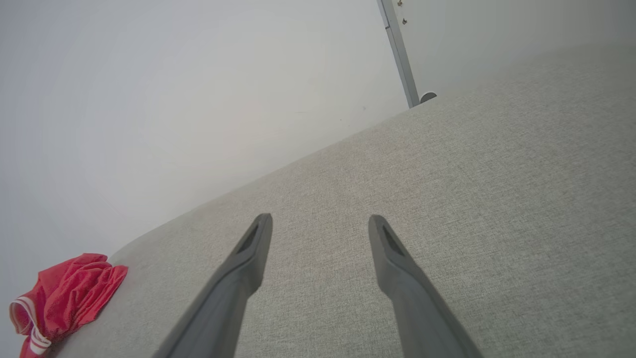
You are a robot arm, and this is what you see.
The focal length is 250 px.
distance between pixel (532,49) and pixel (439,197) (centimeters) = 61.6
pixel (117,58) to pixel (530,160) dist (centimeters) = 77.9
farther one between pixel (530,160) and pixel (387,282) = pixel (530,160)
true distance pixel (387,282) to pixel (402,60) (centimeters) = 59.2
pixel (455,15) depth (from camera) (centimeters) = 52.7
